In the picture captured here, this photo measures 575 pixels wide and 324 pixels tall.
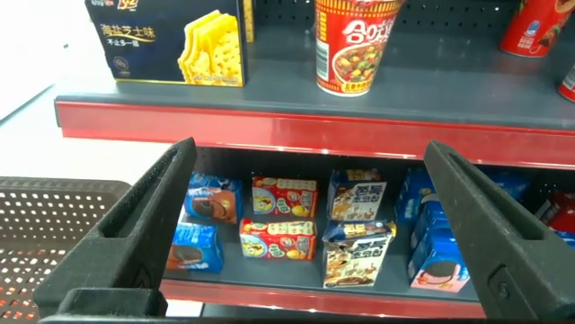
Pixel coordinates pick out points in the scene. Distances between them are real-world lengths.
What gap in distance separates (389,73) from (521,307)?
0.36 metres

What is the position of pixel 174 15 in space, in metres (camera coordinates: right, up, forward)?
(-0.118, 0.157, 0.305)

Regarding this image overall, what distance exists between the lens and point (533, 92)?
14.16 inches

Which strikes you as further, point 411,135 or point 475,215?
point 411,135

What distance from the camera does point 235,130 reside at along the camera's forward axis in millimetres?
326

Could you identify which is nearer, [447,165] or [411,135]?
[447,165]

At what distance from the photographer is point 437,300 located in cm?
59.2

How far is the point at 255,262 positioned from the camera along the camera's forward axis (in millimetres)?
642

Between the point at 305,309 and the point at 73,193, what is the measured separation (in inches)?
19.69

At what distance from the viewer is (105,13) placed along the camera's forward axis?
308mm

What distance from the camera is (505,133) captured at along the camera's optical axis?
30.6cm

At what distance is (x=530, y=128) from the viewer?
30.6 centimetres

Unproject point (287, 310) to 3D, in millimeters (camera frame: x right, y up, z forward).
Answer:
(-1, -320, 650)

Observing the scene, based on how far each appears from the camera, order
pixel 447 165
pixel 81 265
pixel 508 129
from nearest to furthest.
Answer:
pixel 81 265 → pixel 447 165 → pixel 508 129

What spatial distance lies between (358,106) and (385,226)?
11.24 inches

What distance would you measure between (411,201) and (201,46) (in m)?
0.57

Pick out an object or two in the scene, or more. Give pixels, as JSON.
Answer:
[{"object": "dark mesh basket", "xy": [45, 225]}]

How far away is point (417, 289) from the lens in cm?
60.6
